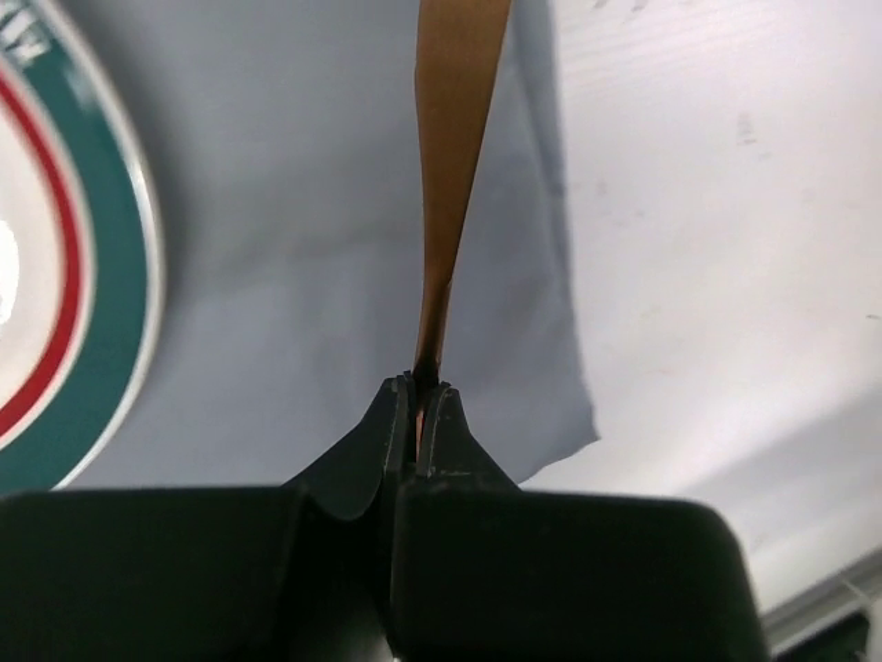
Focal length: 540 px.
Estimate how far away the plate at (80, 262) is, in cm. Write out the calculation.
Physical size ≈ 12.0 cm
Edges: (81, 37), (81, 470)
Size in the image = 470 - 37 = 433 px
Distance = focal length × physical size / size in the image = 540 × 12.0 / 433 = 15.0 cm
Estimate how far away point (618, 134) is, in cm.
20.7
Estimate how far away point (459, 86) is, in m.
0.12
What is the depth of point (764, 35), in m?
0.21
